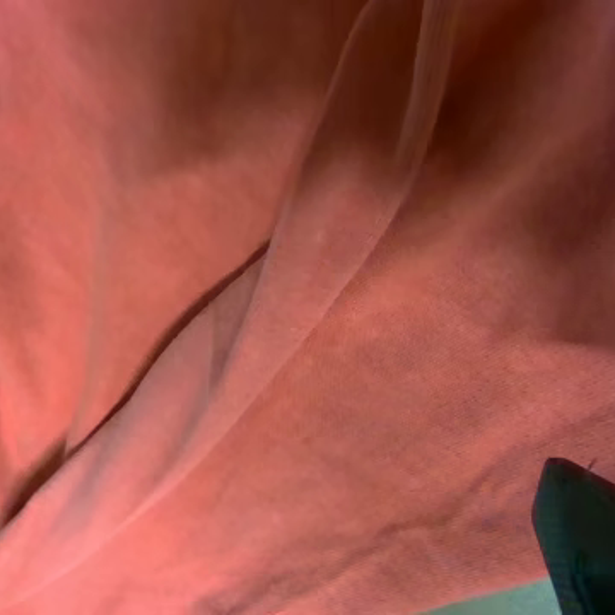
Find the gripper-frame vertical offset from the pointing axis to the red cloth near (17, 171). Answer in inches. Up: 1.4 inches
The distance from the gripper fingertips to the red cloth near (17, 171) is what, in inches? Roughly 5.5 inches
